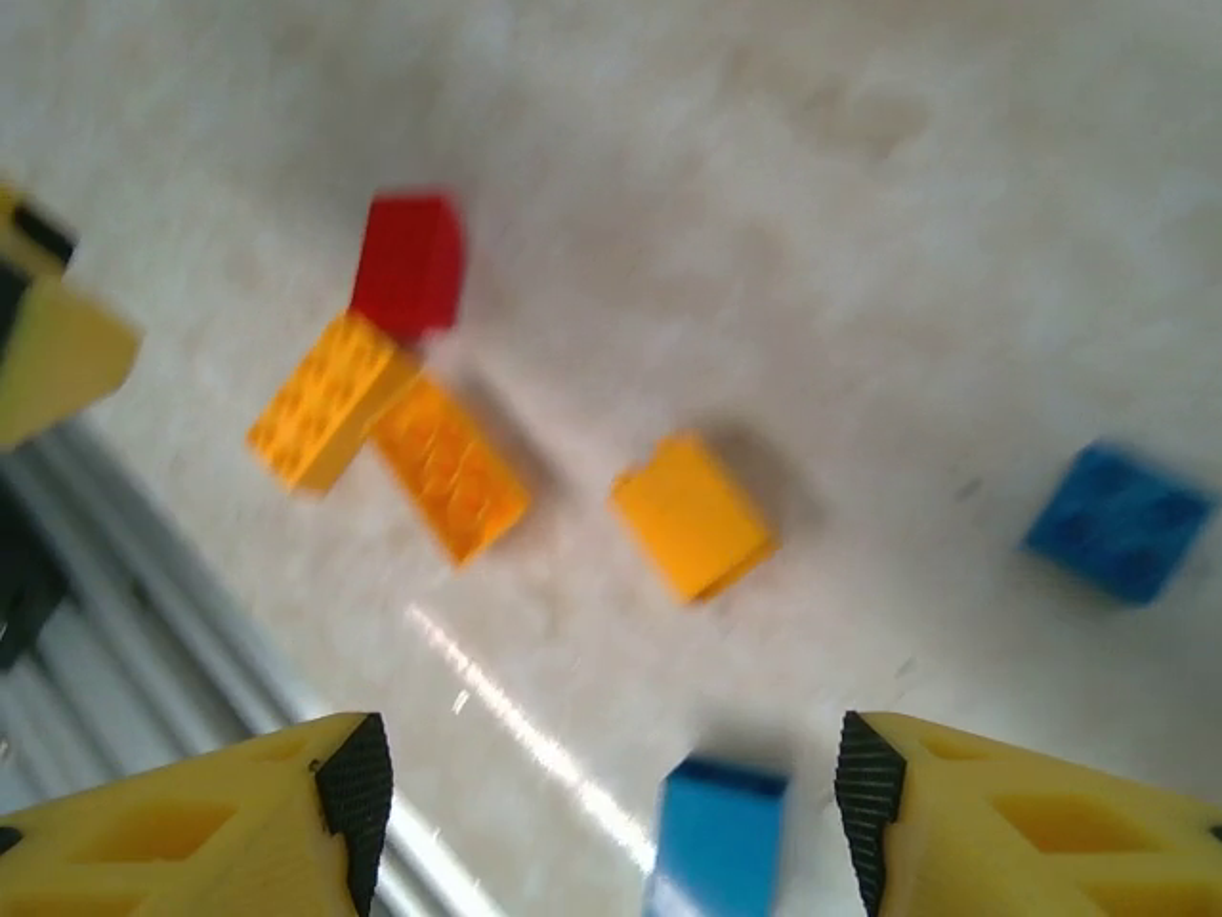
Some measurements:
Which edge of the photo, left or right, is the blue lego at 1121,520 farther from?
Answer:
Left
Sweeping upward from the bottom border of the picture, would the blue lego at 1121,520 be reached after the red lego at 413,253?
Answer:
No
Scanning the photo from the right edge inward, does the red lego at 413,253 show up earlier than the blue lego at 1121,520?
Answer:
No
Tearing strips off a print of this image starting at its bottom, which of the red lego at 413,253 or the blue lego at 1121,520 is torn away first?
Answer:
The blue lego
